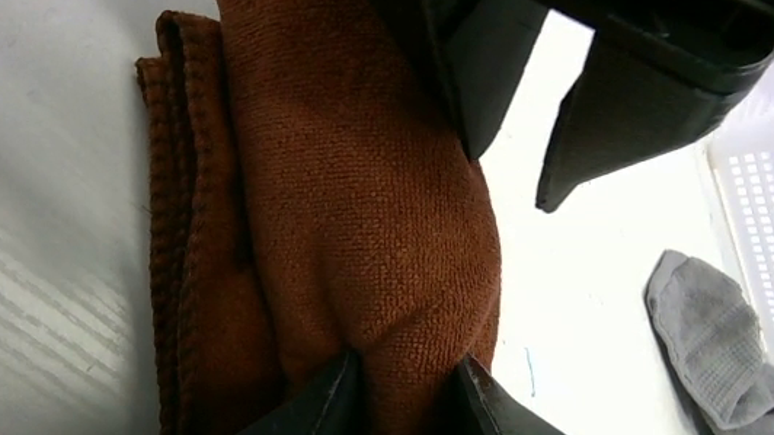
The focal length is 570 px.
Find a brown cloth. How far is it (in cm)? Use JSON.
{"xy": [322, 210], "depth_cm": 13.8}
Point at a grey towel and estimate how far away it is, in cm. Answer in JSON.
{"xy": [763, 413], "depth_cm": 41.7}
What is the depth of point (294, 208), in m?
0.140
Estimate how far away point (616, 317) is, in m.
0.349
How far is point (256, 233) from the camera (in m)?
0.148
